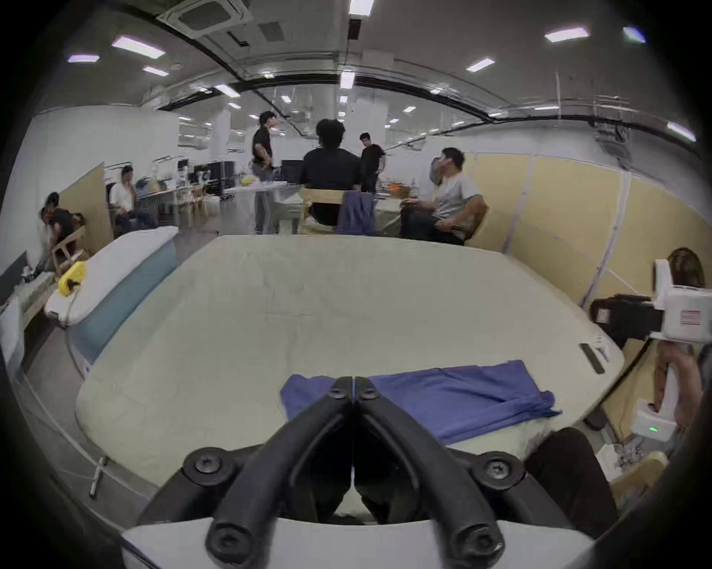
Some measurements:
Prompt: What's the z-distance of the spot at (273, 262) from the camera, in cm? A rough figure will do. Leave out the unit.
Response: 80

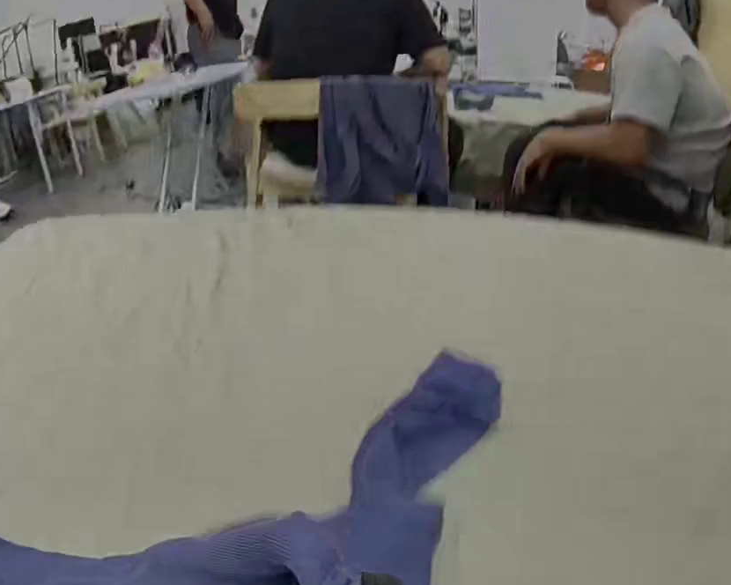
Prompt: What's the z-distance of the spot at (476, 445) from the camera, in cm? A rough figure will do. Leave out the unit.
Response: 45

